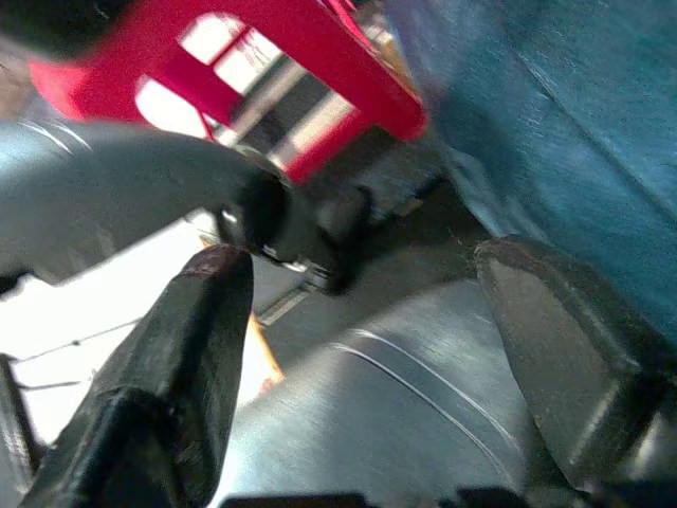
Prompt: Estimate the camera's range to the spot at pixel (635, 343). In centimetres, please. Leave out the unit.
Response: 6.2

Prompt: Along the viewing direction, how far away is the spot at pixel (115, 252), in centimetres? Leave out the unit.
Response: 29.1

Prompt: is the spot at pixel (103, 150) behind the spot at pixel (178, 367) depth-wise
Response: Yep

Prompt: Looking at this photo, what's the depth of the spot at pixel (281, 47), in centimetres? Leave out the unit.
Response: 47.0

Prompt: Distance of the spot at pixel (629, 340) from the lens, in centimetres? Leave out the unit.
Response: 6.2

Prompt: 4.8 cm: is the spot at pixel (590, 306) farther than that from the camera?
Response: Yep

